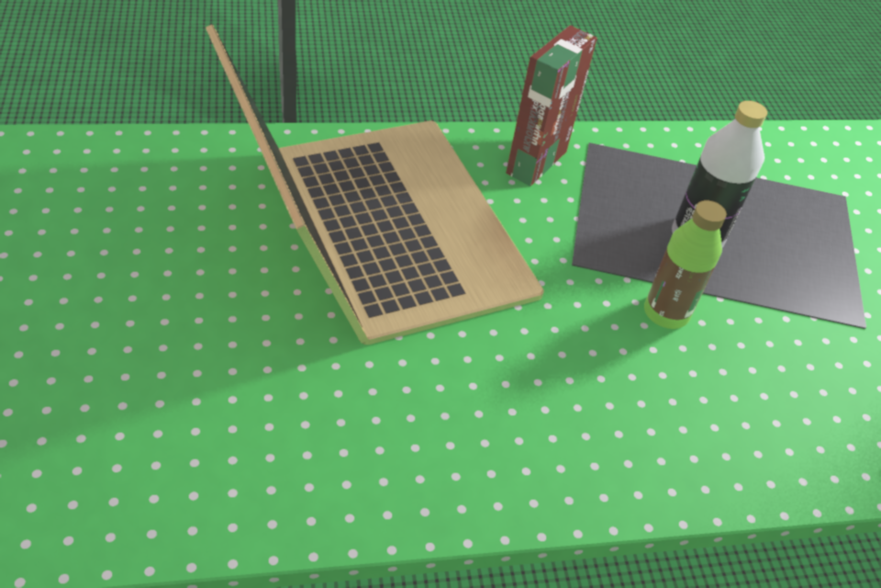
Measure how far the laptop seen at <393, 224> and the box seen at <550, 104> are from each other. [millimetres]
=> 224 millimetres.
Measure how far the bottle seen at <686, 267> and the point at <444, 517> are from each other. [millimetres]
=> 354 millimetres.
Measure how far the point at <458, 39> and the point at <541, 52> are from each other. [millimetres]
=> 1864 millimetres.
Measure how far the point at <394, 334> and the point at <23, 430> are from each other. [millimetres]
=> 359 millimetres.
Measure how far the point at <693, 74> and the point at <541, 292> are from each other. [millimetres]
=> 2057 millimetres.
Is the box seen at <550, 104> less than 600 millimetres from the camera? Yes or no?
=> No.
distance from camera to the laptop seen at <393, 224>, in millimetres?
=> 1061 millimetres.
